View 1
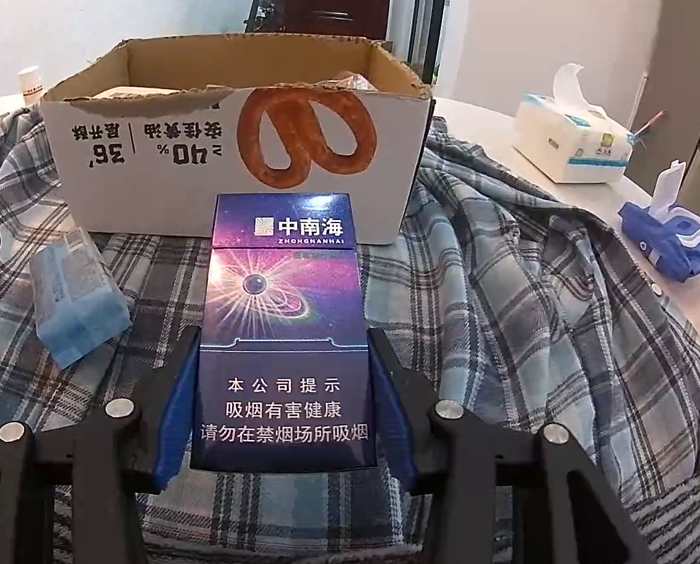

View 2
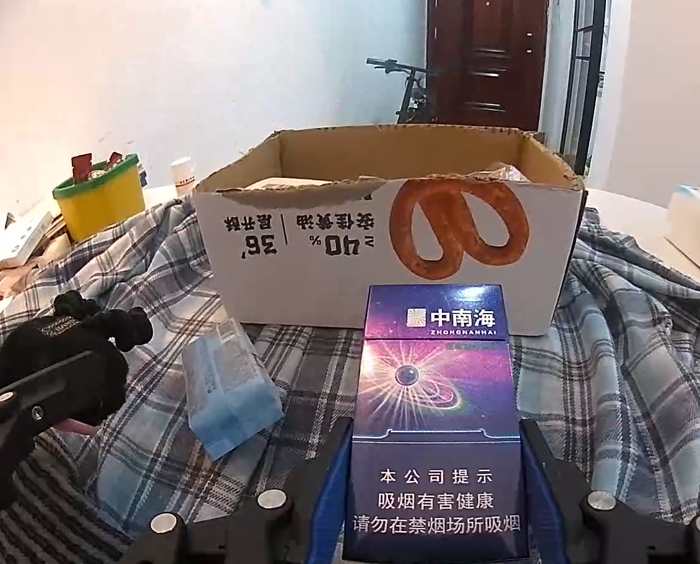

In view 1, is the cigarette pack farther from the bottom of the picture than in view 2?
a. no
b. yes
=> b.
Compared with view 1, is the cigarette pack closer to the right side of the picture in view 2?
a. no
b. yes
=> b.
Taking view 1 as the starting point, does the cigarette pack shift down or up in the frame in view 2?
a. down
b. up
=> a.
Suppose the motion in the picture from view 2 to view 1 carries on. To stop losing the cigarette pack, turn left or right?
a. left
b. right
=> a.
